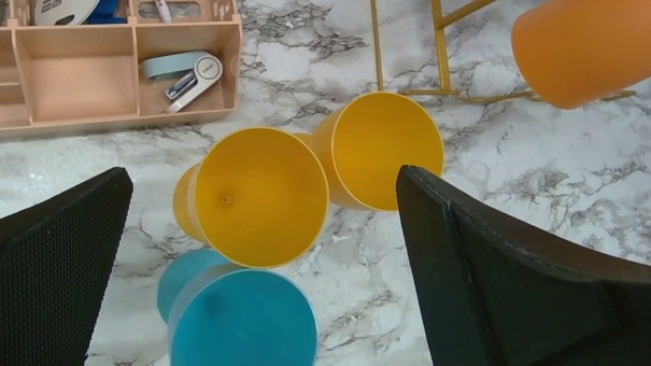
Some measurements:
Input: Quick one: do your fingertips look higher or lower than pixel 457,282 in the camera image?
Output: higher
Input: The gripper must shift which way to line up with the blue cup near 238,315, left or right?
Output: left
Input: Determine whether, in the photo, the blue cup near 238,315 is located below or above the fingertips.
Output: below
